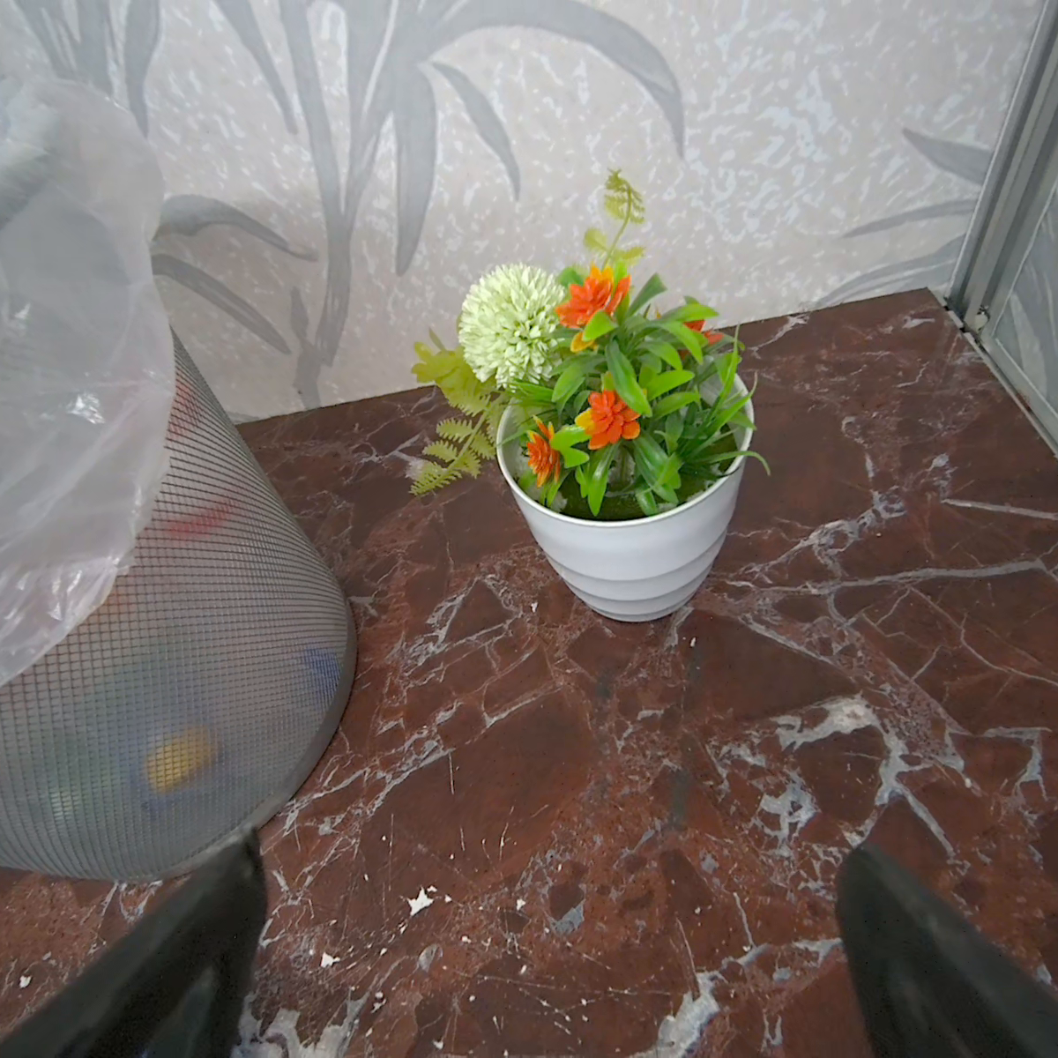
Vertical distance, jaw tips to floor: 0.221m
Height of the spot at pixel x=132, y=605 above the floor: 0.157m
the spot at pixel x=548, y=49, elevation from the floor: 0.203m
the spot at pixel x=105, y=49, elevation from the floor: 0.261m
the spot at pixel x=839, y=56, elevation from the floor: 0.162m
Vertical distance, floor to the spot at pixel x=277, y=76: 0.227m
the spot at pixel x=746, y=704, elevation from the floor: 0.000m
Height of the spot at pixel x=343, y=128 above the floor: 0.190m
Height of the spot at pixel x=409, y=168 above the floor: 0.157m
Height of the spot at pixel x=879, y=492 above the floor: 0.000m
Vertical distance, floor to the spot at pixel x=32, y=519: 0.234m
